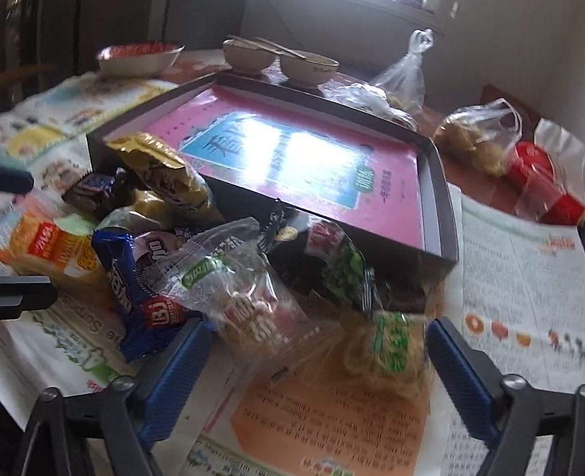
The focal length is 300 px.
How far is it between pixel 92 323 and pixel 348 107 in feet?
1.135

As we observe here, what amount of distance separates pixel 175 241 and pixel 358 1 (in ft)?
4.510

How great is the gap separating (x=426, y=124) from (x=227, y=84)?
0.400 metres

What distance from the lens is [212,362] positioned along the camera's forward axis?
13.9 cm

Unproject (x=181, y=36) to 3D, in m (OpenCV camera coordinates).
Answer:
(-0.426, -0.732, 0.853)

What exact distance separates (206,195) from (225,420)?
0.112 metres

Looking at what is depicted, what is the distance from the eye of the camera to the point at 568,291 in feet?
0.739

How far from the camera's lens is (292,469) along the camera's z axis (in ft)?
0.345

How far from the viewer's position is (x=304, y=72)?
1.531ft

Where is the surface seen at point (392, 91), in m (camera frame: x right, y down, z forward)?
(0.183, -0.279, 0.490)

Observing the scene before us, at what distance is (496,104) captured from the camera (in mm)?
387

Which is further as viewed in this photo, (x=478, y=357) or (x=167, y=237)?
(x=167, y=237)

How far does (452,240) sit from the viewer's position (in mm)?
189

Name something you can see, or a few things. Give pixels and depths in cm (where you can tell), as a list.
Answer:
- clear peanut bag (246,307)
- green noodle pack (386,350): 13.0 cm

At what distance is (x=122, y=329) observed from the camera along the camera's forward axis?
13.8 cm

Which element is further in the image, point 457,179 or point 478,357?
point 457,179

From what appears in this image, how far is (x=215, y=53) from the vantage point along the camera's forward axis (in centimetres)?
62.6

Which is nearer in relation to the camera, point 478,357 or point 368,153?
point 478,357
